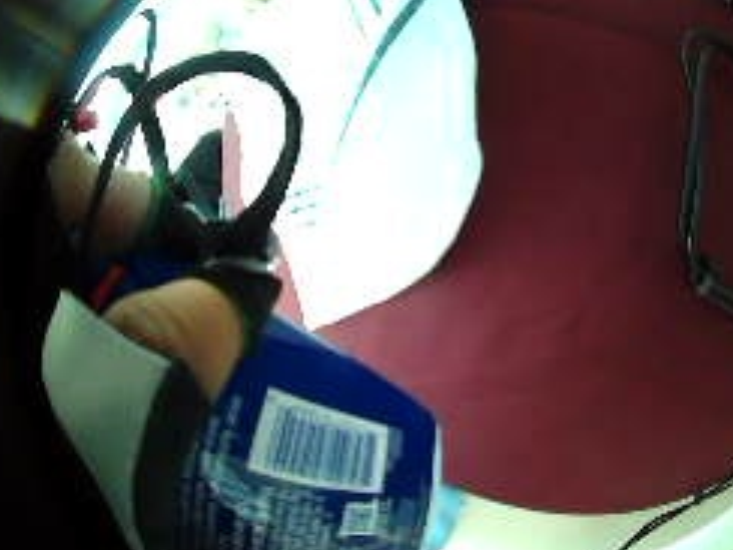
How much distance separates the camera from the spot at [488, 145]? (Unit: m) About 0.09 meters
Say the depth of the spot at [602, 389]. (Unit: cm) About 7 centimeters
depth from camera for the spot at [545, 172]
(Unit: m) About 0.08 meters
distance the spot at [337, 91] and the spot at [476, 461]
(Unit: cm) About 28 centimeters
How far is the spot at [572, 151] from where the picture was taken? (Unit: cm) About 7 centimeters
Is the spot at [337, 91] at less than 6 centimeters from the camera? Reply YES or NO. NO
